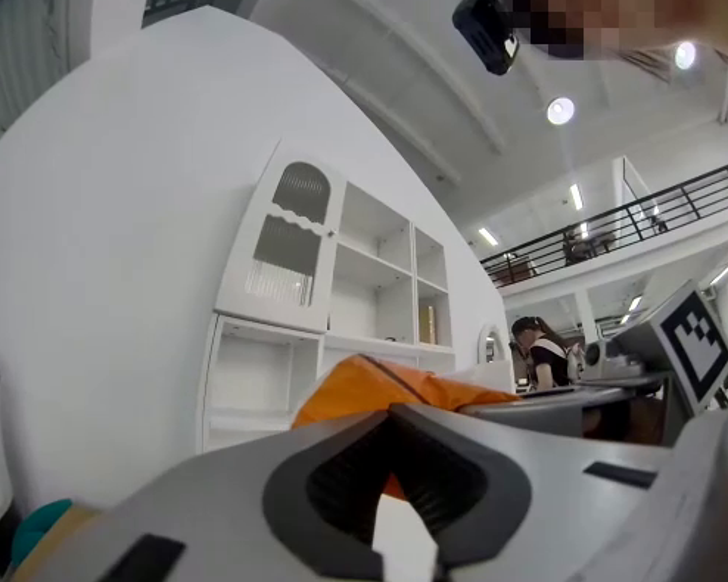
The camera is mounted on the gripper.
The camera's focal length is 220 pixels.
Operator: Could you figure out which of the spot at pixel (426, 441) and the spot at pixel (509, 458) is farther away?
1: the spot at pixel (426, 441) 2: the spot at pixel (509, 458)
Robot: 1: the spot at pixel (426, 441)
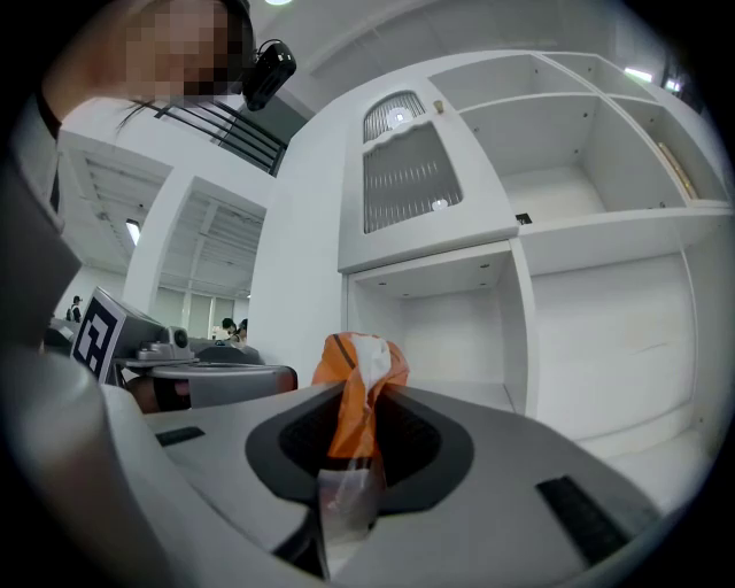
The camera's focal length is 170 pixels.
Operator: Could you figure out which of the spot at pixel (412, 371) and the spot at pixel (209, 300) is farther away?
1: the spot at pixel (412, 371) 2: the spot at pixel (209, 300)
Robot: 2: the spot at pixel (209, 300)
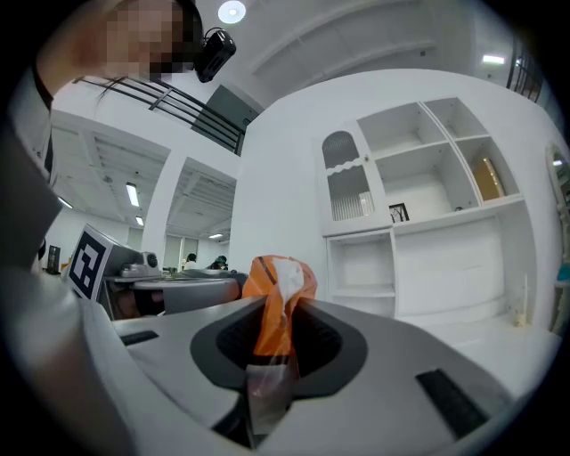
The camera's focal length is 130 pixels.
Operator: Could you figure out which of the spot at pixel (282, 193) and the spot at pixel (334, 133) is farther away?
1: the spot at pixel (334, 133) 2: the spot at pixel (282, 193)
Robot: 2: the spot at pixel (282, 193)
